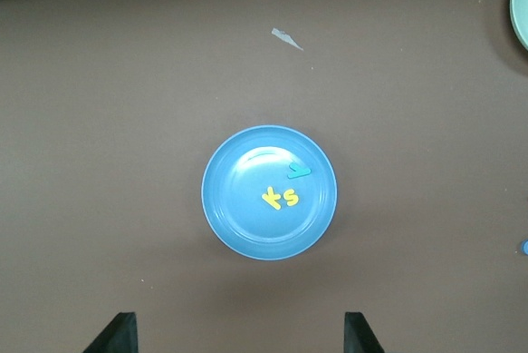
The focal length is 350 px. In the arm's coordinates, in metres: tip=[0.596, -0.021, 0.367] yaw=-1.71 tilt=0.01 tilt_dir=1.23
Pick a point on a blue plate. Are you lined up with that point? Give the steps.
Blue plate: at (270, 187)
Going straight down, the gripper lands at: (260, 207)
Error right in the image ≈ 0.016 m
Error up in the image ≈ 0.031 m
Image right, in the arm's axes = (cos(yaw), sin(yaw)) = (cos(-1.71), sin(-1.71)) = (-0.139, -0.990)
Image up, in the arm's axes = (-sin(yaw), cos(yaw)) = (0.990, -0.139)
Move = error right * image right + error up * image up = 0.016 * (-0.139, -0.990) + 0.031 * (0.990, -0.139) = (0.028, -0.020) m
Target = tip + move = (0.596, -0.021) + (0.028, -0.020) = (0.624, -0.041) m
Length of the move = sqrt(0.028^2 + (-0.020)^2) = 0.034 m
Lined up (within 0.02 m)? 0.034 >= 0.02, so no
